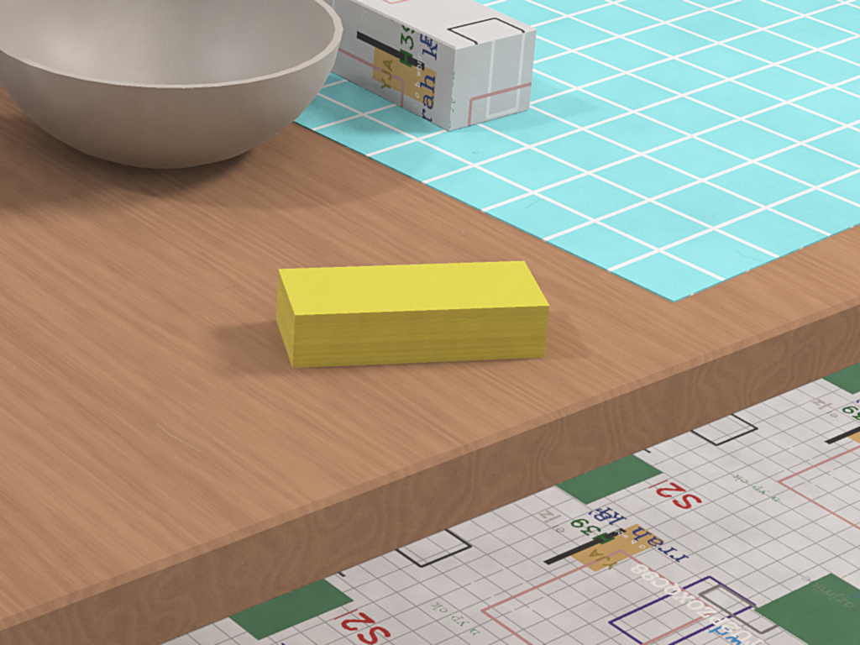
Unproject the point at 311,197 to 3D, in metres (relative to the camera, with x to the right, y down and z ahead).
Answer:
(-0.045, -0.047, 0.908)

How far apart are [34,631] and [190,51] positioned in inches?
15.12

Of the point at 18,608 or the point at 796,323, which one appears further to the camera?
the point at 796,323

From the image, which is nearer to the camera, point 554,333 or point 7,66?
point 554,333

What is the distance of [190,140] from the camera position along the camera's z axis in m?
0.887

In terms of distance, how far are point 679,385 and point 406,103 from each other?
23.0 cm

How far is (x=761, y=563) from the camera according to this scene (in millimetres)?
1890

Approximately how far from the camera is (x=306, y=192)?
91.2 centimetres

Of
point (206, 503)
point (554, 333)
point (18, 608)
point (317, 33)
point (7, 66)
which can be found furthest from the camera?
point (317, 33)

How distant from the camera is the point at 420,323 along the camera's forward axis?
79.0 centimetres

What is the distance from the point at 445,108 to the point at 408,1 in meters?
0.058

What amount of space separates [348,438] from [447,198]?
190mm

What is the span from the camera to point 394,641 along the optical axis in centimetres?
176.0

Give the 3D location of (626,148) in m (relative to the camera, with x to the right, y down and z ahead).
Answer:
(0.079, -0.070, 0.970)

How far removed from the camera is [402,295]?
0.796 metres

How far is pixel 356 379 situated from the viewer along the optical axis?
0.783 meters

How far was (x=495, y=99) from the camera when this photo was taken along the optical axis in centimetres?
98.2
